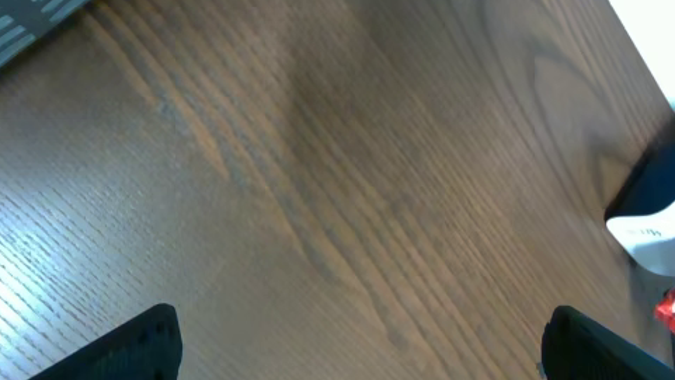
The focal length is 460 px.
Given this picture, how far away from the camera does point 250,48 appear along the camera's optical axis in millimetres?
294

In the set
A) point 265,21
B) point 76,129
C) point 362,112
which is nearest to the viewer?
point 76,129

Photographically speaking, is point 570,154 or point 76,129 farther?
point 570,154

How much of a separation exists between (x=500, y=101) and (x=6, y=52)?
31.9 centimetres

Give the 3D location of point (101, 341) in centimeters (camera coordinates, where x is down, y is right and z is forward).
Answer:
(2.6, -4.0, 8.0)

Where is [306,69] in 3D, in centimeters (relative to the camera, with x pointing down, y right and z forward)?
(-8.2, -2.1, 30.7)

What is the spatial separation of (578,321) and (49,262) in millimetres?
278

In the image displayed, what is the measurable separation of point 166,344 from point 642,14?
459mm

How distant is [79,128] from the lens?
266mm

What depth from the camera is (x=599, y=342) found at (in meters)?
0.07

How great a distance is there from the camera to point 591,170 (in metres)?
0.40

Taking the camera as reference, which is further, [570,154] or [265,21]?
[570,154]

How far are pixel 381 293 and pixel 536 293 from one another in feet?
0.48

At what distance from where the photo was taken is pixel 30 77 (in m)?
0.26

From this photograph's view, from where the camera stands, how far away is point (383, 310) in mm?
339

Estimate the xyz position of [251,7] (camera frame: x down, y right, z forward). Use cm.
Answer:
(-11.8, -5.5, 29.3)

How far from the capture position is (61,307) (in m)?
0.27

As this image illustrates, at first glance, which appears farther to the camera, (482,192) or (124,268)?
(482,192)

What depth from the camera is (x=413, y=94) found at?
1.098 ft

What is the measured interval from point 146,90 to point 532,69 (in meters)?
0.30

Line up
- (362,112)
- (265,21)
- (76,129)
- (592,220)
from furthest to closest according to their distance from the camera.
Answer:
(592,220)
(362,112)
(265,21)
(76,129)

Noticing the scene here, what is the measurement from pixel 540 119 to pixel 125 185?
32.0 cm

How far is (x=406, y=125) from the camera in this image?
13.17 inches
